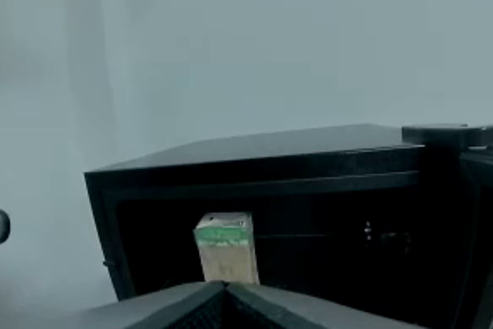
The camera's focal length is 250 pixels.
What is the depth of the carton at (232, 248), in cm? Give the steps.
Physical span ~ 5.6 cm
Edges: (200, 252), (254, 246)
Span in pixels = sqrt((254 - 200)**2 + (252 - 246)**2) = 54 px
Depth = focal length * physical span / span in pixels = 250 * 5.6 / 54 = 25.9 cm
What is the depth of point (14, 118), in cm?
46.3
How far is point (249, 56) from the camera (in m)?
0.521
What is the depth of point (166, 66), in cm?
56.9
